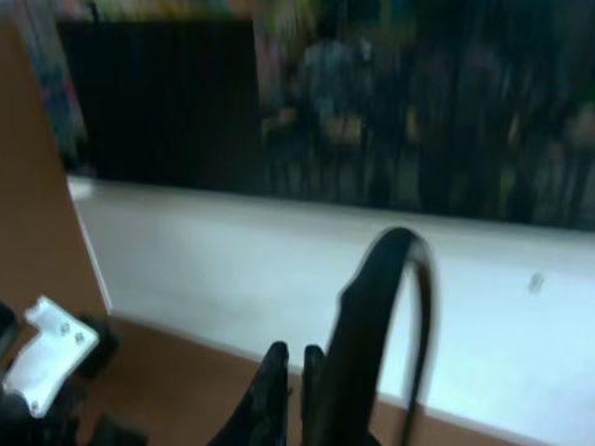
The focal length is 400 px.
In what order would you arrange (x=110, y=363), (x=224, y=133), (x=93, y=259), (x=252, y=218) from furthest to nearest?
(x=93, y=259) > (x=110, y=363) > (x=224, y=133) > (x=252, y=218)

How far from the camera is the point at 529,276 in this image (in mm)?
593

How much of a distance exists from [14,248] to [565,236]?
42.67 inches

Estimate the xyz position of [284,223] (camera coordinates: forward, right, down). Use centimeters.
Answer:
(77.0, -2.5, 0.1)

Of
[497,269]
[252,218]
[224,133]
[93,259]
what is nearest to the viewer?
[497,269]

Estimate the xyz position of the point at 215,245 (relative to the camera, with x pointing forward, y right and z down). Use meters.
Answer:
(0.879, -0.179, 0.050)

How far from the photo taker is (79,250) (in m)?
1.070

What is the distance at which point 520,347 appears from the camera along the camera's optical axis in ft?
2.120

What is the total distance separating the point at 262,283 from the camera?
85.6 cm

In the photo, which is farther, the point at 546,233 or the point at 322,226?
the point at 322,226

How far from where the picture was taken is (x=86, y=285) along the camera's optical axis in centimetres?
110.1

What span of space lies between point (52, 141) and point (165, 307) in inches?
19.46

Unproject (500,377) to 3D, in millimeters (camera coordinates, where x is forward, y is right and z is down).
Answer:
(685, 348, 265)

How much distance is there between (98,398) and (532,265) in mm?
907

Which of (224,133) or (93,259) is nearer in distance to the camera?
(224,133)

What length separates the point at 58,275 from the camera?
1.019 metres

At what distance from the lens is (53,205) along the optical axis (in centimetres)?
98.8

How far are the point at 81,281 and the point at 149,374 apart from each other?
0.337m

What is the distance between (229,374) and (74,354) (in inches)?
25.98

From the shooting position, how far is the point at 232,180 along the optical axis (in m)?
0.934

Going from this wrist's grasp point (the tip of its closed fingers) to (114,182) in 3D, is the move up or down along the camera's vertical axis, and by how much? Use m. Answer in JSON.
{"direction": "up", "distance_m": 0.135}

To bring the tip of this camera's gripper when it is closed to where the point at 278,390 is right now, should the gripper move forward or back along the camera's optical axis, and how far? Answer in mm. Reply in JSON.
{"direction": "back", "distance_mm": 25}

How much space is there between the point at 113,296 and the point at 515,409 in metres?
1.022

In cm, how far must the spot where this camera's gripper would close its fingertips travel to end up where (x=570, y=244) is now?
61.0

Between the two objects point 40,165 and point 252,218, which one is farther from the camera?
point 40,165

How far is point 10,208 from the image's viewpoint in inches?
35.05

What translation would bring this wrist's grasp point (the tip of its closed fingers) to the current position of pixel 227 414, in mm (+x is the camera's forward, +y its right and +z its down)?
(735, -145, 361)
